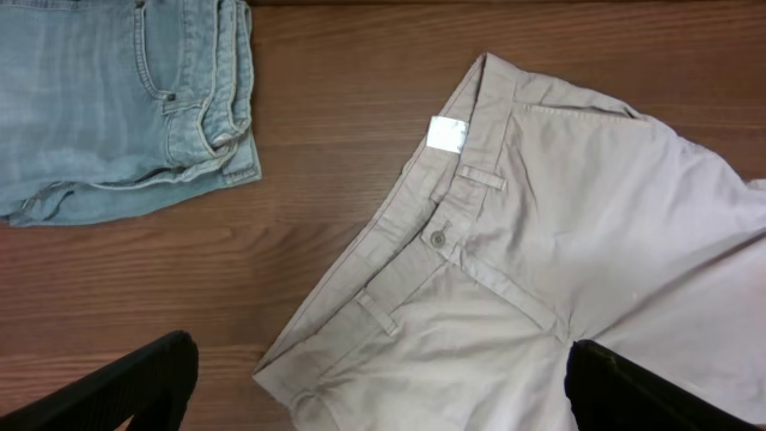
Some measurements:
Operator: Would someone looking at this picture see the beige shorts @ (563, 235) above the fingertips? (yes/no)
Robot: Yes.
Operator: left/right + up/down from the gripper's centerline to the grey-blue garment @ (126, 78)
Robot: Left 10.3 in and up 1.1 in.
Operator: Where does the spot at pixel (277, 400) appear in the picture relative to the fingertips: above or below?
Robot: Below.
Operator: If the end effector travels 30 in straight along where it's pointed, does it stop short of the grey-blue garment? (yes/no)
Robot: No.
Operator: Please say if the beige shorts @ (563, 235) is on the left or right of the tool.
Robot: Right.
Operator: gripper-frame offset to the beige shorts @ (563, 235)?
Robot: Right 7.9 in, down 5.5 in and forward 12.4 in.
